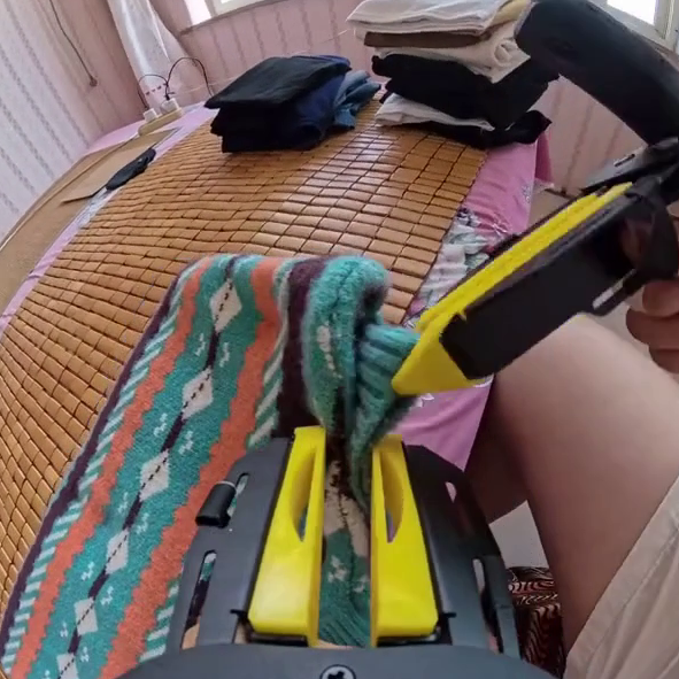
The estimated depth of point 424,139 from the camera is 0.57 m.
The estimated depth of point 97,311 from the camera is 0.46 m.
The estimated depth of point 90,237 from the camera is 0.63 m.
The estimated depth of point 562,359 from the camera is 0.26 m.
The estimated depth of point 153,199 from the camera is 0.63 m.
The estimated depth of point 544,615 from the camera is 0.26 m.
